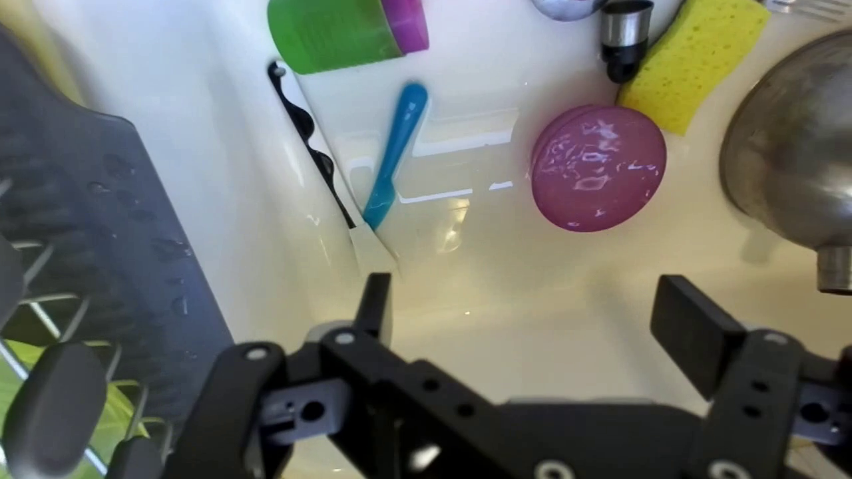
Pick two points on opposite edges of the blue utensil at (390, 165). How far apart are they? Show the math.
Real size ≈ 14.6 cm
Endpoints: (370, 226), (418, 82)
Apparent size = sqrt((418 - 370)^2 + (226 - 82)^2) = 152 px
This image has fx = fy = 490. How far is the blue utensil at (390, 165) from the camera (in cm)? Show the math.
Distance = focal length * real size / apparent size = 490 * 14.6 / 152 = 47.1 cm
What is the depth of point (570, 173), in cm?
42.5
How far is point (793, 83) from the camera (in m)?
0.418
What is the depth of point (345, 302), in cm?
52.9
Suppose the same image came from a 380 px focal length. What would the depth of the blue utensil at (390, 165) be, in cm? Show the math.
Distance = focal length * real size / apparent size = 380 * 14.6 / 152 = 36.5 cm
